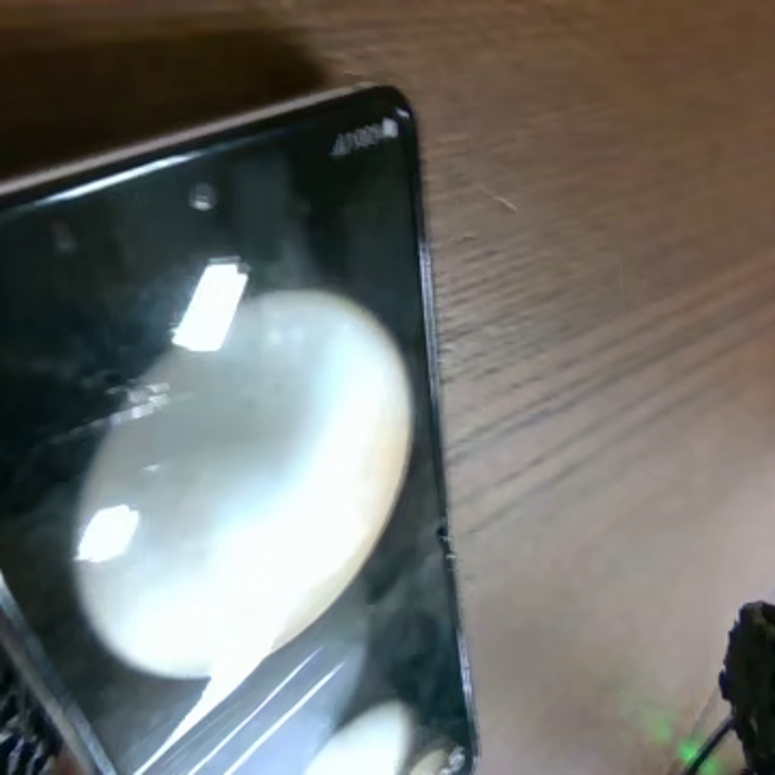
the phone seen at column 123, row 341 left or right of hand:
Left
